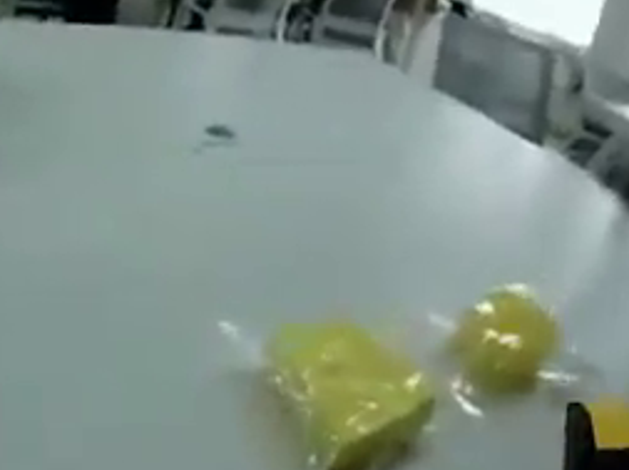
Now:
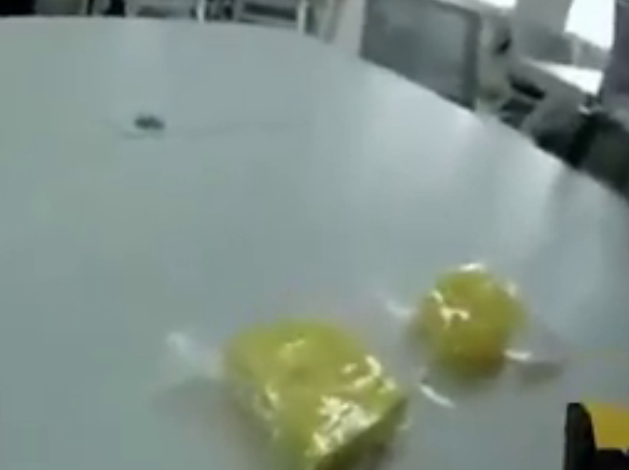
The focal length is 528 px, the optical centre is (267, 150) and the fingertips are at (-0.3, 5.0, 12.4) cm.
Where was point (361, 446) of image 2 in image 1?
[384, 440]
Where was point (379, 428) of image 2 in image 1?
[403, 425]
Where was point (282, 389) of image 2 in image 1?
[316, 381]
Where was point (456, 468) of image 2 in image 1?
out of view
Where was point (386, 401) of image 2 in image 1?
[413, 400]
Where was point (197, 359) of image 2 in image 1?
[241, 351]
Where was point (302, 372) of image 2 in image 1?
[335, 367]
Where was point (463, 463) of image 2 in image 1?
[485, 467]
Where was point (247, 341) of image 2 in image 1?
[287, 336]
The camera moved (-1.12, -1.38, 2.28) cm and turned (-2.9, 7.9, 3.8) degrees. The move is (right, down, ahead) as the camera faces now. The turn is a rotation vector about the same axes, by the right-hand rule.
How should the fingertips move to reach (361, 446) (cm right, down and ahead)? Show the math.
Same point in image 1: (384, 440)
Lens distortion: large, but it has little effect on this depth
With the camera's turn undone = (384, 440) rotated by (2.9, -7.9, -3.8) degrees = (325, 395)
Parallax in y = 395 - 446 = -51 px
Pixels from centre = 395 - 150 = 245 px
Depth = (focal length * move down - pixels from centre * move ahead) / parallax = (528 * (-1.38) - 245 * 2.28) / (-51) = (-728.64 - 558.6) / (-51) = -1287.24 / (-51) = 25.2 cm
Right of the camera: about 5.2 cm
Down from the camera: about 16.1 cm
From the fingertips = (right, down, depth) - fingertips = (5.2, 16.1, 25.2) - (-0.3, 5.0, 12.4) = (5.5, 11.1, 12.8) cm
Is that point where the fingertips would close? no
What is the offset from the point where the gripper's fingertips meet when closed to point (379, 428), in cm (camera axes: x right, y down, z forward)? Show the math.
Same point in image 1: (403, 425)
Lens distortion: large, but it has little effect on this depth
With the camera's turn undone = (403, 425) rotated by (2.9, -7.9, -3.8) degrees = (341, 378)
Parallax in y = 378 - 428 = -50 px
Pixels from centre = 378 - 150 = 228 px
Depth = (focal length * move down - pixels from centre * move ahead) / parallax = (528 * (-1.38) - 228 * 2.28) / (-50) = (-728.64 - 519.84) / (-50) = -1248.48 / (-50) = 25.0 cm
Right of the camera: about 6.0 cm
Down from the camera: about 14.9 cm
From the fingertips = (right, down, depth) - fingertips = (6.0, 14.9, 25.0) - (-0.3, 5.0, 12.4) = (6.3, 9.9, 12.6) cm
Is that point where the fingertips would close? no
